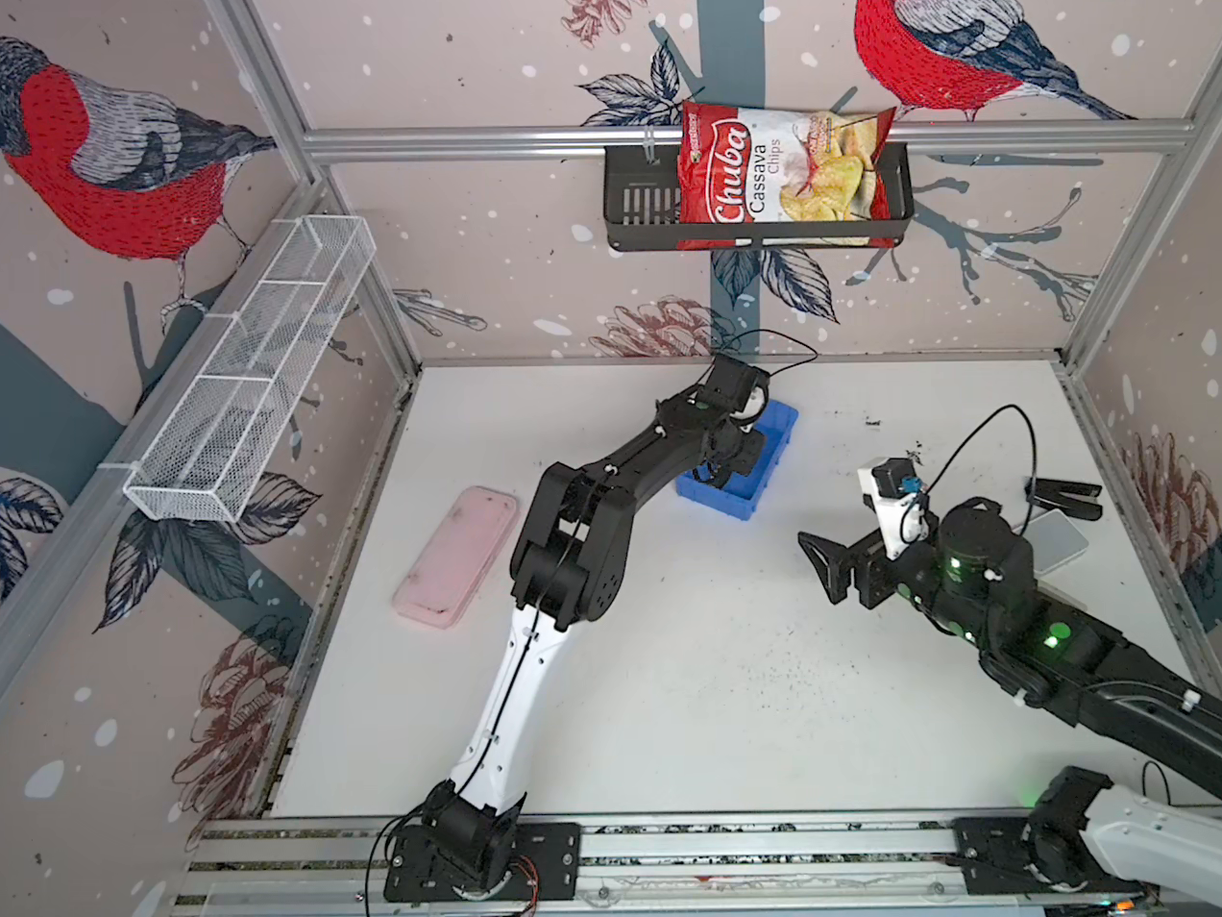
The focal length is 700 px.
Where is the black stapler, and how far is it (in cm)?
(1070, 498), 102.1 cm
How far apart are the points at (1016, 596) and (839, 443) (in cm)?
56.1
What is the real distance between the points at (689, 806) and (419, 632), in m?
0.411
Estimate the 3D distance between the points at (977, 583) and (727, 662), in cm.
41.7
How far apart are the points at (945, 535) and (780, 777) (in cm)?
40.8
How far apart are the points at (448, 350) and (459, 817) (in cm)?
81.5
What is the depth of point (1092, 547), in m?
0.986
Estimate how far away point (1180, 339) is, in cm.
99.6
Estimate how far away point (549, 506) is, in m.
0.648
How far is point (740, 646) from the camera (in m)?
0.906
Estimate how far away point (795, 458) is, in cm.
109.9
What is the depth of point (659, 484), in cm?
73.4
